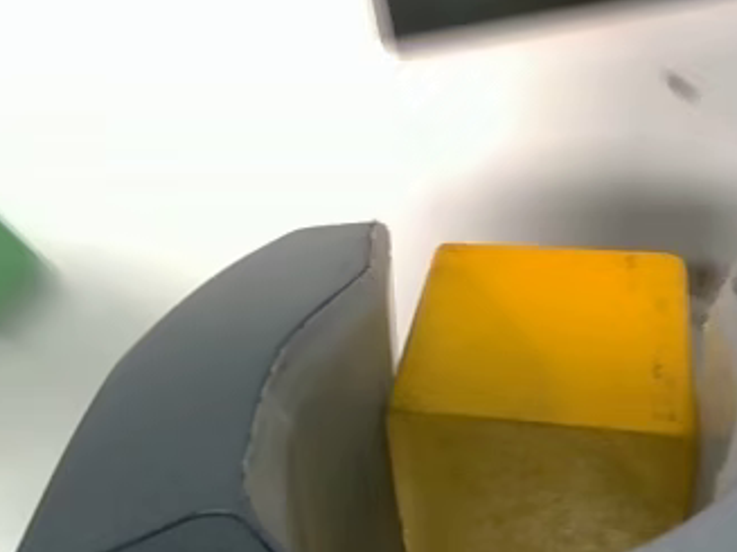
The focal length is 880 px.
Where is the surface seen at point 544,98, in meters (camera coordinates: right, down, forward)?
(0.046, -0.047, 0.233)

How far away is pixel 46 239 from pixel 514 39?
6.23 inches

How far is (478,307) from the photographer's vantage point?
12.1cm

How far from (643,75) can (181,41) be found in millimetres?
124

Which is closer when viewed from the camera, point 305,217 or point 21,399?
point 305,217

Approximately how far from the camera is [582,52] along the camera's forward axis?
226 millimetres

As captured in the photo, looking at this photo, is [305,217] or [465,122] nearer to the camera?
[465,122]

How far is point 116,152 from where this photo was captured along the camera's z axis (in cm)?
26.4

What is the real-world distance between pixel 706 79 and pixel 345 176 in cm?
9.9

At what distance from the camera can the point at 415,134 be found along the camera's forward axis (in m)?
0.244

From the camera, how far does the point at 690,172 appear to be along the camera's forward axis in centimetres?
23.4

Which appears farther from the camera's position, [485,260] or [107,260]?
[107,260]

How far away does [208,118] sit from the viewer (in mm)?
253

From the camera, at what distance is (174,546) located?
0.238 feet

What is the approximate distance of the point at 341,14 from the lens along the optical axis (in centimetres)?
23.3

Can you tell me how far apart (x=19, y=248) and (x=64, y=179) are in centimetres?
3.0

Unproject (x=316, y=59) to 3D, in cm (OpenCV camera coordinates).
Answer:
(-1.4, -5.8, 24.0)
